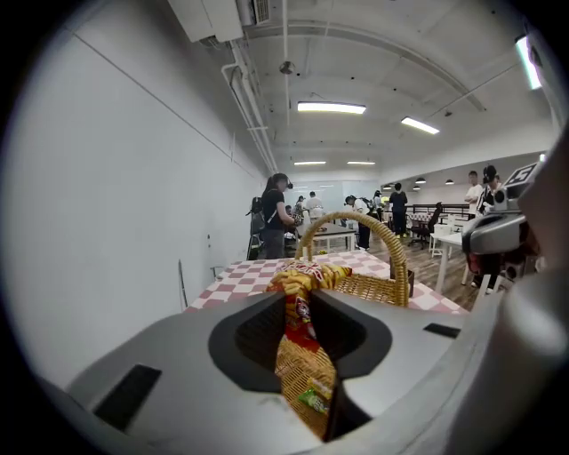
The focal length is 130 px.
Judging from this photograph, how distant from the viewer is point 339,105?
5.483 ft

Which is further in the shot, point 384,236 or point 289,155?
point 289,155

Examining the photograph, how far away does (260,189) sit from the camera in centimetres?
432.3

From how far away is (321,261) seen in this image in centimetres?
84.3

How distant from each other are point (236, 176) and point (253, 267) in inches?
86.26

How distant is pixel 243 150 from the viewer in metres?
2.785

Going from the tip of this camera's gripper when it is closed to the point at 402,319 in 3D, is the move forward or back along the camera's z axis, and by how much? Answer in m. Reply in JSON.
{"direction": "back", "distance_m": 0.064}

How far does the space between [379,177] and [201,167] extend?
5627 millimetres

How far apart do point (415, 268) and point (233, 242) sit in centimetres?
309.9

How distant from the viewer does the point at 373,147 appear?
442.5 cm

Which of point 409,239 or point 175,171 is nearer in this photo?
point 175,171

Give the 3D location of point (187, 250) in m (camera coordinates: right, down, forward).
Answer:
(-1.050, 0.268, 1.092)

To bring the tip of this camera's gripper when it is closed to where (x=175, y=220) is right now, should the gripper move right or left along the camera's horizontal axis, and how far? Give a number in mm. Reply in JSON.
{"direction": "left", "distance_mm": 1069}

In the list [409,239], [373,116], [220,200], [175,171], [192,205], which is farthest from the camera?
[409,239]

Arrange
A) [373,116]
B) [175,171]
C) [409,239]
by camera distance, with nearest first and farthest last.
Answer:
1. [175,171]
2. [373,116]
3. [409,239]

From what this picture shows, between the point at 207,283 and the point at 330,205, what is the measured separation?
4.388 meters

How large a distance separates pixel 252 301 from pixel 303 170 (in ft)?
16.963

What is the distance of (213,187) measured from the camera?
164.5cm

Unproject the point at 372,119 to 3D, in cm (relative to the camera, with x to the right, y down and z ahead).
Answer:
(220.6, -291.0, 286.4)

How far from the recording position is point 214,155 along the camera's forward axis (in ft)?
5.359

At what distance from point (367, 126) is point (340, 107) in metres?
2.386

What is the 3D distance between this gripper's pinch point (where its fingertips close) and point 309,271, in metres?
0.014

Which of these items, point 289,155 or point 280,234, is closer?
point 280,234

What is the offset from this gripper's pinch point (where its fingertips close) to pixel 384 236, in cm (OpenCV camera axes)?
(7.6, -4.0, 0.1)

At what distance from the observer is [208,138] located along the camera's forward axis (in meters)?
1.438

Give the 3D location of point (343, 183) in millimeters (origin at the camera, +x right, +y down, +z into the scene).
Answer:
(1836, -1470, 4712)

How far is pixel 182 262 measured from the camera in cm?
100.7
